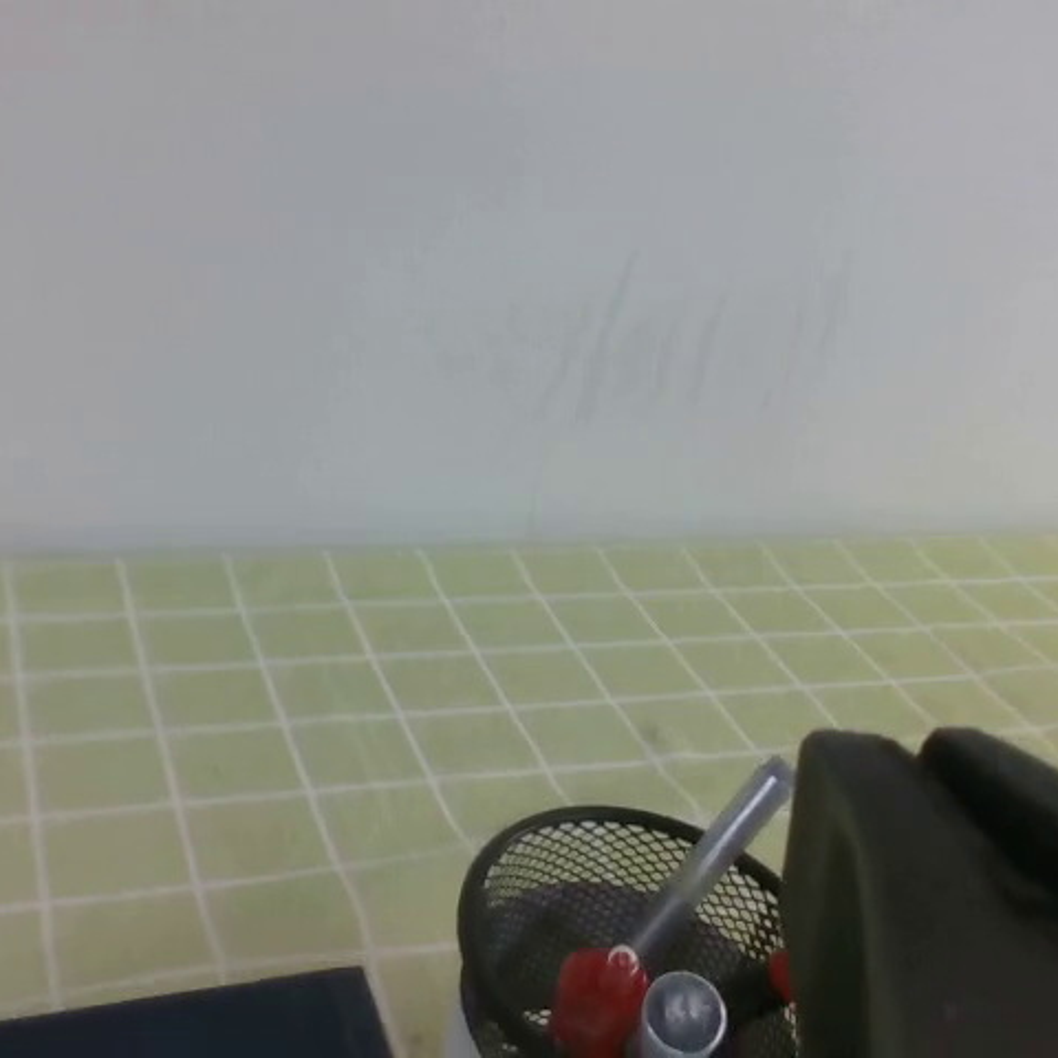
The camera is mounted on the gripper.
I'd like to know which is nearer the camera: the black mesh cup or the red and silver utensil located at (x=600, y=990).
red and silver utensil
